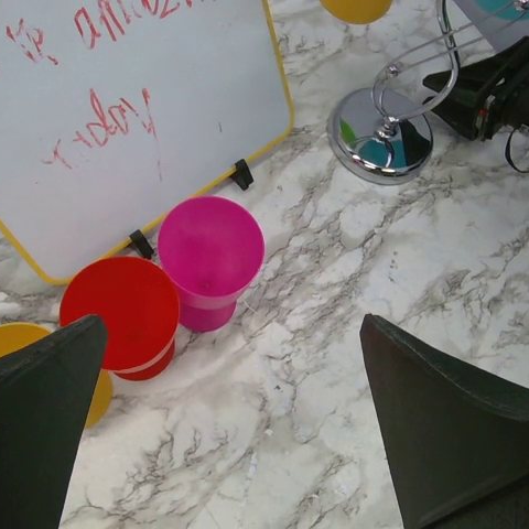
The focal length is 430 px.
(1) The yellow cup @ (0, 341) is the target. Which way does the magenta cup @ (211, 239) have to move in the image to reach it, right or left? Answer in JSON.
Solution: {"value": "left"}
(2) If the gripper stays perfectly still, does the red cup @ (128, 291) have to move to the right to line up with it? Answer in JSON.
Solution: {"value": true}
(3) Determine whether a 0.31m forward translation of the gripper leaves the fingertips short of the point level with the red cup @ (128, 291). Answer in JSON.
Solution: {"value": false}
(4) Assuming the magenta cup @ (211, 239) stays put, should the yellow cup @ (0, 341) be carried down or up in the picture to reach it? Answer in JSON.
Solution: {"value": "up"}
